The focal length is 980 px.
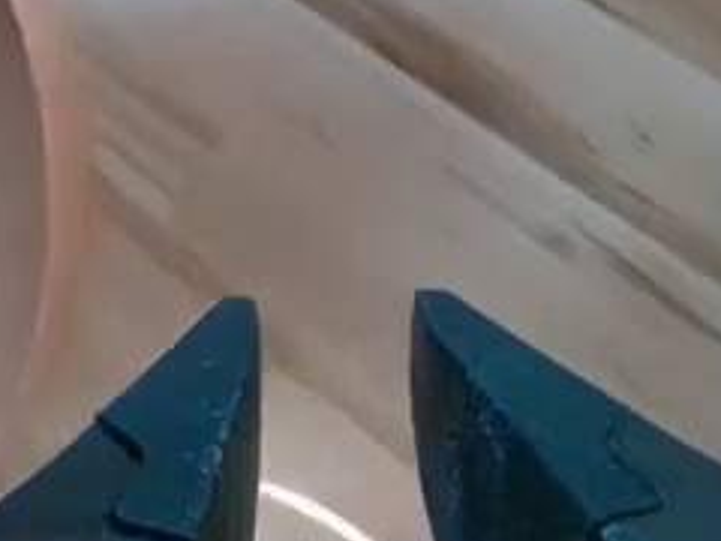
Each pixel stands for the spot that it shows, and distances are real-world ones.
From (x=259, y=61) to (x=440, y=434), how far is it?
0.238 m

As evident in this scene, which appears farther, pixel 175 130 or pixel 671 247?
pixel 175 130

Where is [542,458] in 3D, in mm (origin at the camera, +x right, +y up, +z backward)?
(12, -13, -71)

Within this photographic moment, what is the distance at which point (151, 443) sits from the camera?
7.0 centimetres

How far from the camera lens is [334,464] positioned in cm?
31.0

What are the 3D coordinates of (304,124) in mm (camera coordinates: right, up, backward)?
(-18, 47, -310)

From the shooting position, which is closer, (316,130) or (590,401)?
(590,401)

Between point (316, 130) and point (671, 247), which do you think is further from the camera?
point (316, 130)

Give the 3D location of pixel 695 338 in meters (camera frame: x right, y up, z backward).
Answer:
(0.087, -0.017, -0.274)

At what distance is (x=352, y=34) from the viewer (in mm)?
303

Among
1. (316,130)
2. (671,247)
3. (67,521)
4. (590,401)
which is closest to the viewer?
(67,521)

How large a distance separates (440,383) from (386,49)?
0.221 m

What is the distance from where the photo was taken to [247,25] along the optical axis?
12.41 inches

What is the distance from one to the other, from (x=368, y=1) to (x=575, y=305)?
110 millimetres

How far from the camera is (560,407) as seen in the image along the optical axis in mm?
80

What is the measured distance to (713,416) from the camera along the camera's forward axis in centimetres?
27.3

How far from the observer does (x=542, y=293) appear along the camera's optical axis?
0.941 feet

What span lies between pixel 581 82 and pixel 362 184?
7.1 cm

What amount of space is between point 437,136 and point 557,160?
36mm

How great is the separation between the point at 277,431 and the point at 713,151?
153mm

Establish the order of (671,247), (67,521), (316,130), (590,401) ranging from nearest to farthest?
(67,521), (590,401), (671,247), (316,130)

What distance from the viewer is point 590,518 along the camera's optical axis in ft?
0.213

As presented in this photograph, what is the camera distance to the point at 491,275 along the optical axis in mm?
292
